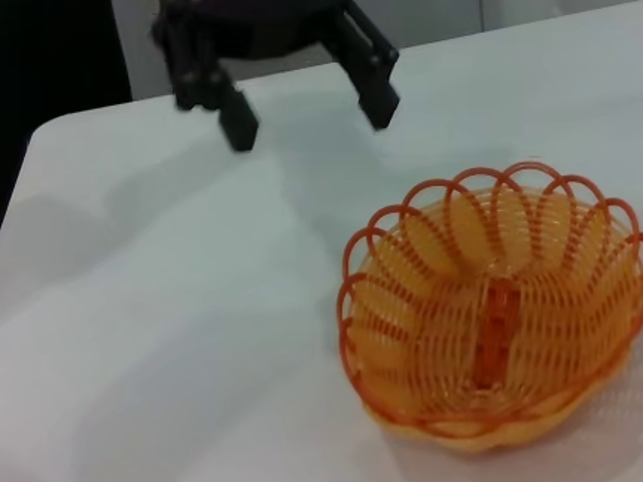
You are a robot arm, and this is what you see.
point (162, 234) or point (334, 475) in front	point (334, 475)
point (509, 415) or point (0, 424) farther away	point (0, 424)
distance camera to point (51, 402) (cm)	46.1
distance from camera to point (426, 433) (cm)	35.5
